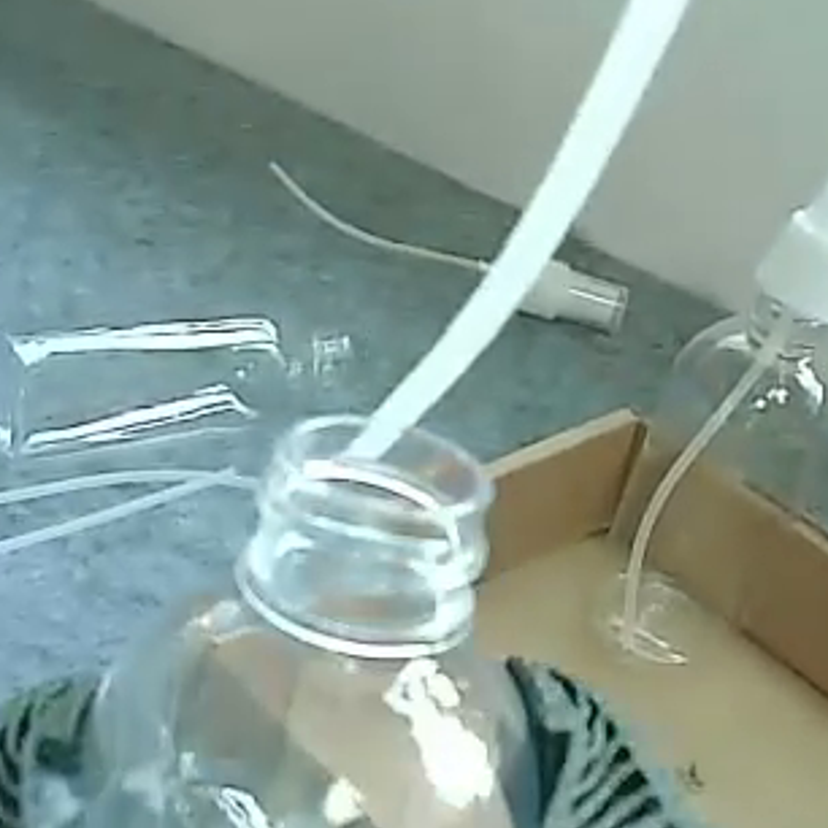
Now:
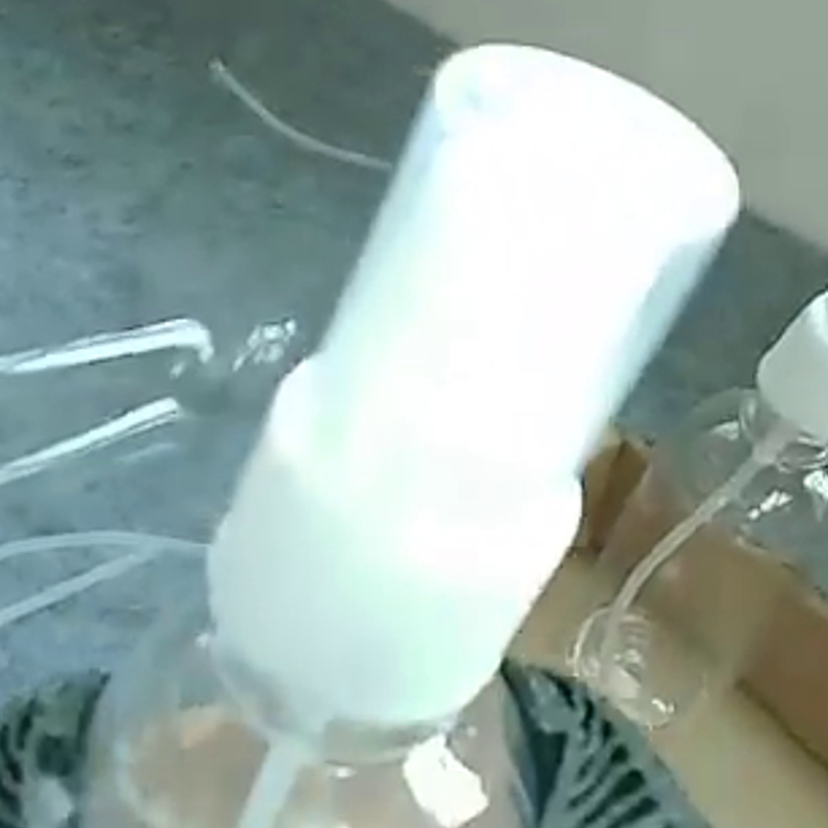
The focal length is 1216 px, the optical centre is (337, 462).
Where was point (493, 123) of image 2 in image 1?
out of view
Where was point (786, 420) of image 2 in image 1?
[783, 313]
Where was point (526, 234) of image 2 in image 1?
out of view
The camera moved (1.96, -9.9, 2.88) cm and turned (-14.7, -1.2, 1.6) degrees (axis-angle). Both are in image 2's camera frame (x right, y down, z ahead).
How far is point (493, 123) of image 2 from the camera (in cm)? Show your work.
Match in image 1: out of view, so can't triangulate
Estimated depth ≈ 8.1 cm
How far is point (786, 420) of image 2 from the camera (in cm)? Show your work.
Match in image 1: (783, 313)
Lens distortion: small
Without the rotation = (783, 313) rotated by (14.7, 1.2, -1.6) degrees = (835, -39)
Parallax in y = -39 − 420 = -459 px
Pixels from centre = -39 − 462 = -501 px
Depth = (focal length × move down − pixels from centre × move ahead) / parallax = (1216 × (-9.9) − (-501) × 2.88) / (-459) = (-12038.4 − (-1442.88)) / (-459) = -10595.52 / (-459) = 23.1 cm
